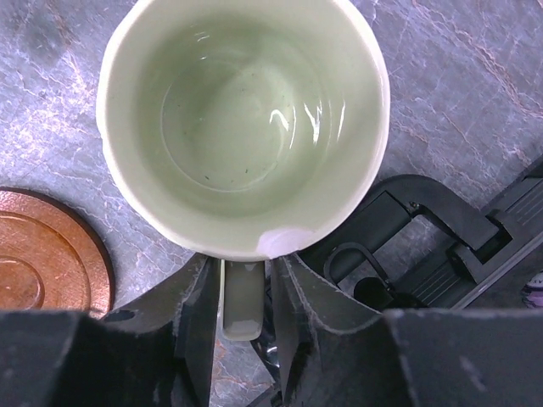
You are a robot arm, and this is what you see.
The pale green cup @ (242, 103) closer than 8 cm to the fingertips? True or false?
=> true
